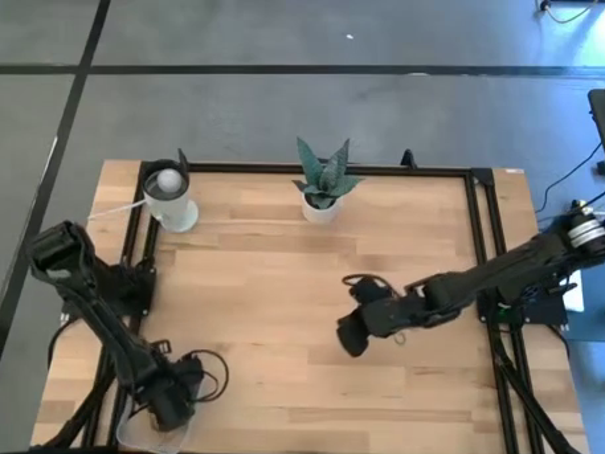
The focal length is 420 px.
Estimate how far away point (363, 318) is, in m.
0.83
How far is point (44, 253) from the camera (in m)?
0.66
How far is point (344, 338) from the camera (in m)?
0.78
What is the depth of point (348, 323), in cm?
79.0
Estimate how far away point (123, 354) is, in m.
0.70
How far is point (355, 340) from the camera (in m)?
0.78
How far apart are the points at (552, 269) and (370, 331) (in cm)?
35.7
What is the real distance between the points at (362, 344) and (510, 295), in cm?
36.2
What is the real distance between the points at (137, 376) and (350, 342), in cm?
37.3
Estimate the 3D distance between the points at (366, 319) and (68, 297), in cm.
51.7
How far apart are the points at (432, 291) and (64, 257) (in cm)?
61.1
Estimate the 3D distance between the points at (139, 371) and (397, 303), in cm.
44.5
